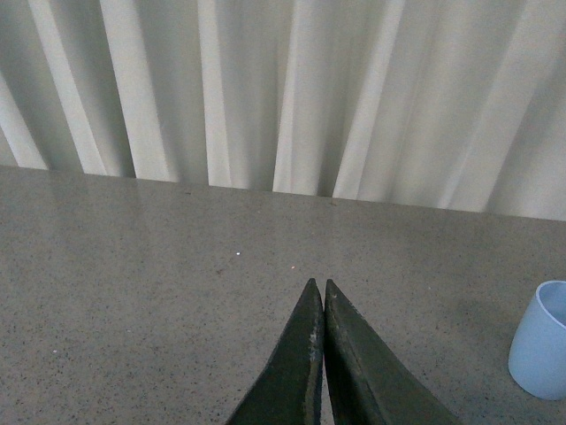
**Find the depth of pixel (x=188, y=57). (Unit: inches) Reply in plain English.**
Along the camera's viewing axis, pixel (x=188, y=57) is 22.9 in out.

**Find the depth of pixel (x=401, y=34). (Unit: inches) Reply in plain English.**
Along the camera's viewing axis, pixel (x=401, y=34) is 19.9 in out.

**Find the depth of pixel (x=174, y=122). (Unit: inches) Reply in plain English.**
Along the camera's viewing axis, pixel (x=174, y=122) is 25.5 in out.

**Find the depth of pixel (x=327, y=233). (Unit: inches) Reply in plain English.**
Along the camera's viewing axis, pixel (x=327, y=233) is 22.9 in out.

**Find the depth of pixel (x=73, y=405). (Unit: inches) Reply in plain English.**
Along the camera's viewing axis, pixel (x=73, y=405) is 12.8 in out.

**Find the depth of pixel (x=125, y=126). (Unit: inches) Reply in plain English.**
Along the camera's viewing axis, pixel (x=125, y=126) is 27.3 in out.

